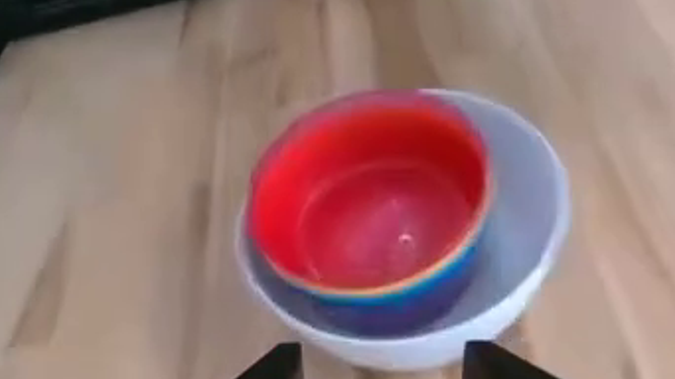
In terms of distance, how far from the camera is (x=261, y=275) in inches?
11.91

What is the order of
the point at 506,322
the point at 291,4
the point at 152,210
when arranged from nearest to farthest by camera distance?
the point at 506,322 → the point at 152,210 → the point at 291,4

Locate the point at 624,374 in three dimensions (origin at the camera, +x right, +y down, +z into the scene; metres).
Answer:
(0.134, 0.086, 0.294)

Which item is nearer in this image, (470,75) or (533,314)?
(533,314)

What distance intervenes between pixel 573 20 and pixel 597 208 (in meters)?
0.179

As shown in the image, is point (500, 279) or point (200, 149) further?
point (200, 149)

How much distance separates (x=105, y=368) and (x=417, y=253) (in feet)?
0.621

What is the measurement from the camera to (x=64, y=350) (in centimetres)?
37.3

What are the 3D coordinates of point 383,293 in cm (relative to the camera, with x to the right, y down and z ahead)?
(2.0, 4.4, 27.2)

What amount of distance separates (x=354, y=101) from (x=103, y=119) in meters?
0.262

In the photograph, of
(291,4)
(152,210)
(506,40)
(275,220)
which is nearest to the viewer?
(275,220)

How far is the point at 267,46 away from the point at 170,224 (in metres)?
0.191

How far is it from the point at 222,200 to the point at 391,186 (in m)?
0.133

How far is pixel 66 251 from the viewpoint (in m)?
0.431

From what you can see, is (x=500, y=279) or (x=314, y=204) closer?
(x=500, y=279)

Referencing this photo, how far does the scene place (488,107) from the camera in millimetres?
348

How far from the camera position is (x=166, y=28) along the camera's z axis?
602mm

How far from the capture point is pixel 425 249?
1.106 feet

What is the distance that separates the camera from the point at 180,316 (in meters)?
0.372

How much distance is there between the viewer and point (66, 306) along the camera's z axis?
396 mm

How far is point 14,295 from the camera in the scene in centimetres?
41.2

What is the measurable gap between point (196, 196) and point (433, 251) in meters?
0.183

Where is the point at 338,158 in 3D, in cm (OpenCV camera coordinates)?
(0.0, -1.6, 35.7)
